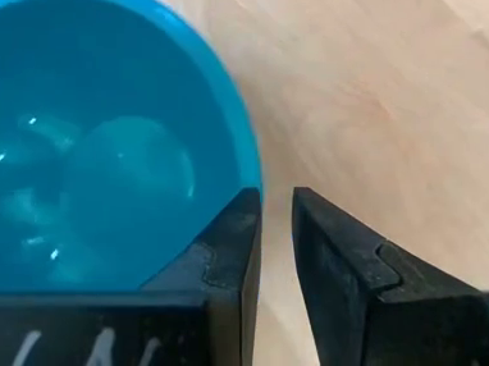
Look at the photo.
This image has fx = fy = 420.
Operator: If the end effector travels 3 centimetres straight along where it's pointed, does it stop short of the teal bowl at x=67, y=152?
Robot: Yes
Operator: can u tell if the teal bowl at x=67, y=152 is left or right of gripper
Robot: Left
